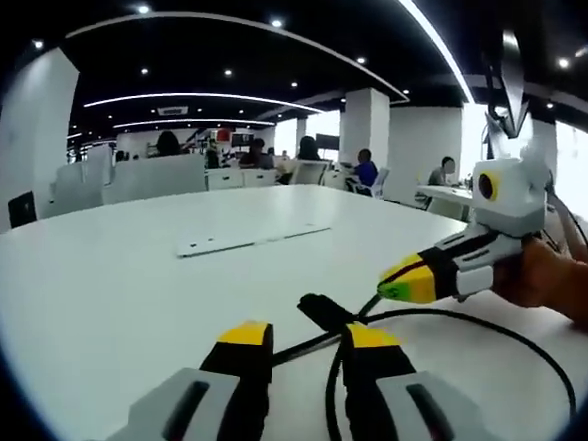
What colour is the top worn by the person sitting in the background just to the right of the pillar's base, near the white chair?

Blue

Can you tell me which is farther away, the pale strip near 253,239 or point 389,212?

point 389,212

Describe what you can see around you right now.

I'm looking across a white tabletop with a black cable and a thin, flat pale piece lying on it, and my gripper's fingertips are at the bottom of the view. On the right, a hand is by another gripper-like device whose tip is close to the cable. Behind the table is an open office with people seated at desks under a dark ceiling with bright lights.

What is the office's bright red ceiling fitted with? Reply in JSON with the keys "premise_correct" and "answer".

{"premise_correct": false, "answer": "The ceiling is black rather than bright red, and it is fitted with long curved light strips and small round lights."}

